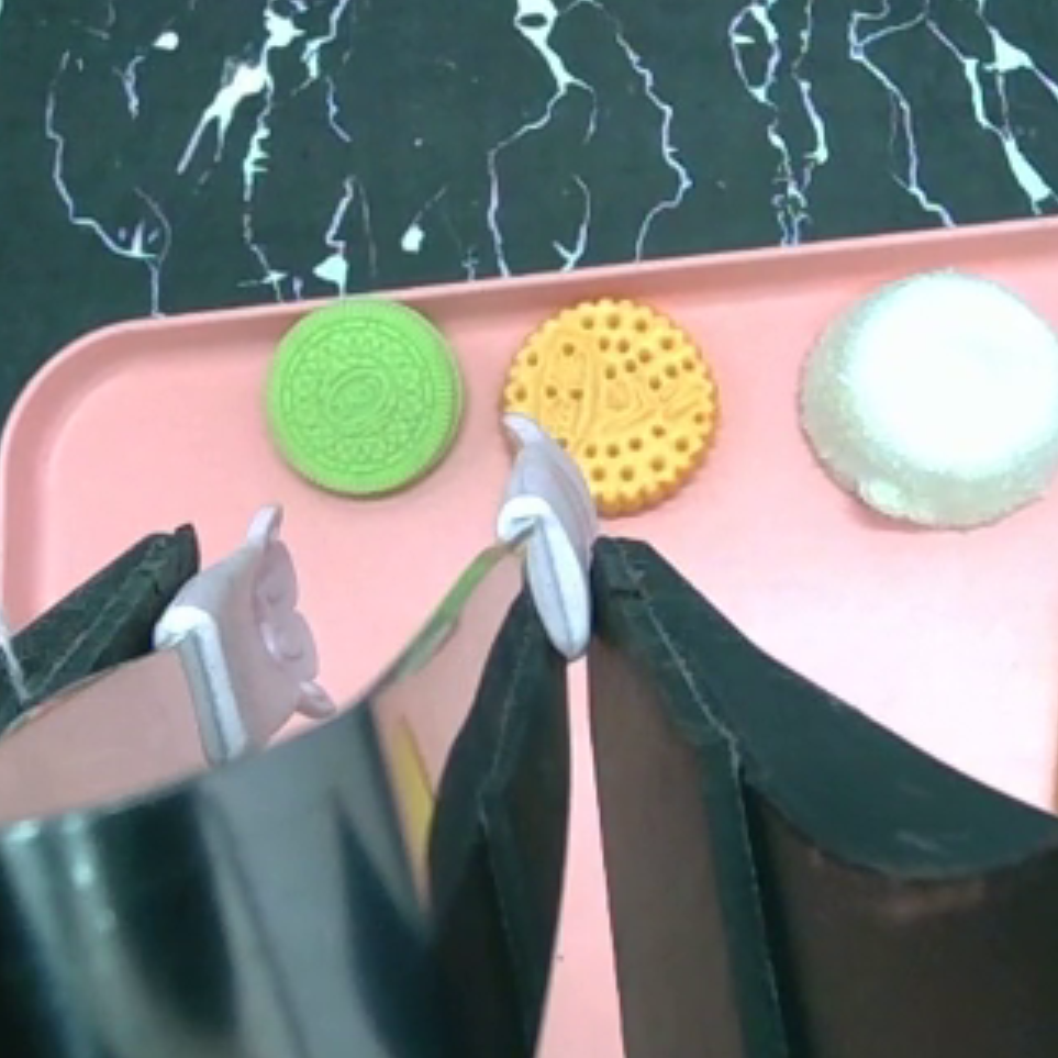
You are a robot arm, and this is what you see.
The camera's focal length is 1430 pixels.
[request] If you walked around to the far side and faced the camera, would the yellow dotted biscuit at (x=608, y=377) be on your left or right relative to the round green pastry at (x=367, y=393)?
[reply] Left.
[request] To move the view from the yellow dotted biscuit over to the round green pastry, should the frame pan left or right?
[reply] Left.
